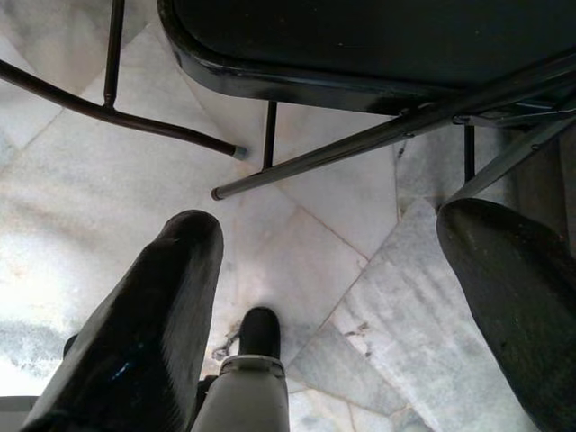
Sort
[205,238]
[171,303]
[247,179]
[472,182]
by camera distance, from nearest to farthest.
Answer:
[171,303] → [205,238] → [472,182] → [247,179]

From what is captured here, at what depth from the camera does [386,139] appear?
32.4 cm

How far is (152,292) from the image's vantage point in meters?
0.063

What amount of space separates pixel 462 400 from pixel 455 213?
698 millimetres

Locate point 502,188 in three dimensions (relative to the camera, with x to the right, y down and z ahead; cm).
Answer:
(40.4, -4.6, 68.7)

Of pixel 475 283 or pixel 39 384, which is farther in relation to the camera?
pixel 39 384

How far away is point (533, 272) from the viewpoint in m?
0.067

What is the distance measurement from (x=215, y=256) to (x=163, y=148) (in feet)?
2.080

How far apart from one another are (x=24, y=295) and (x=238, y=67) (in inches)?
24.80

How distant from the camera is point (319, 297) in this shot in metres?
0.658

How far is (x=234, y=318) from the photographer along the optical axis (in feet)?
2.117

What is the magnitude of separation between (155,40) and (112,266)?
444 mm

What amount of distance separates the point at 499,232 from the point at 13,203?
79.6 centimetres

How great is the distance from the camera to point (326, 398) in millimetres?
638

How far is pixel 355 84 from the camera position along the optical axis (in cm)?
25.3

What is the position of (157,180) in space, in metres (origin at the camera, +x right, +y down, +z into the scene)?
(-0.243, -0.060, 0.670)

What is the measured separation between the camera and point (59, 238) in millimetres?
650

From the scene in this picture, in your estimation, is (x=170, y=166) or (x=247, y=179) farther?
(x=170, y=166)

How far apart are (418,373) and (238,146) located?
525 millimetres

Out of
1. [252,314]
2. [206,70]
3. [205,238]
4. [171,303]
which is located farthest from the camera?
[252,314]

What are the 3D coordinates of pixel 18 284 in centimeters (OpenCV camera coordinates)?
(-47.8, 12.7, 63.8)

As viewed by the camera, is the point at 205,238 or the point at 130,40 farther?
the point at 130,40

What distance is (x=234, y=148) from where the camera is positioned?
2.137 feet
